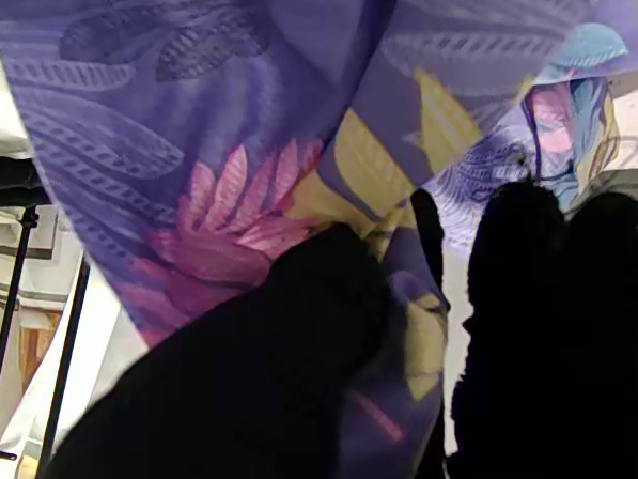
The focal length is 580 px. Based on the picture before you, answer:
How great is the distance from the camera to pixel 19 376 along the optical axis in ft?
4.91

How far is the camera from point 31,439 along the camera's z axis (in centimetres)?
146.9

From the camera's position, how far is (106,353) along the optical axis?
1.06m

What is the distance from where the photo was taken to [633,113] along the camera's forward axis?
368mm

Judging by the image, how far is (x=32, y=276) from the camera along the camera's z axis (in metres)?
1.55

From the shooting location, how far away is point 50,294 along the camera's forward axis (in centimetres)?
153.4
